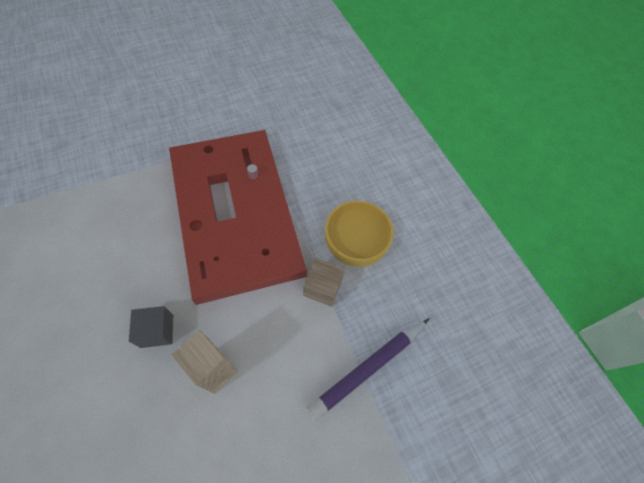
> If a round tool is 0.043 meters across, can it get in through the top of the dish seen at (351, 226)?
yes
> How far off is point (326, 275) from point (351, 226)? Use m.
0.082
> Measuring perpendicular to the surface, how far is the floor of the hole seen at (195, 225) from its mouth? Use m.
0.006
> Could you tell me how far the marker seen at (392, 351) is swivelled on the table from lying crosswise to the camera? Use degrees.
37
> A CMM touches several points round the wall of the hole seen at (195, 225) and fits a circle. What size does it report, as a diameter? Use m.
0.013
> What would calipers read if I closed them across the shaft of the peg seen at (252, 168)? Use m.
0.011
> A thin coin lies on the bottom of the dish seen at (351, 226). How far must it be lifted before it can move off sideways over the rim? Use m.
0.014
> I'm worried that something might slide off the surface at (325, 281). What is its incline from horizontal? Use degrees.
0
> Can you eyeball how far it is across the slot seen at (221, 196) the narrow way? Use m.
0.022
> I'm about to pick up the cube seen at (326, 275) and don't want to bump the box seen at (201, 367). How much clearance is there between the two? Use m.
0.095
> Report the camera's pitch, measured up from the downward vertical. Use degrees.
27
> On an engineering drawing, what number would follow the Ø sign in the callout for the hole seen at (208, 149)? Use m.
0.012
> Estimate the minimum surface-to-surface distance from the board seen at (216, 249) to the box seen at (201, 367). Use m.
0.048
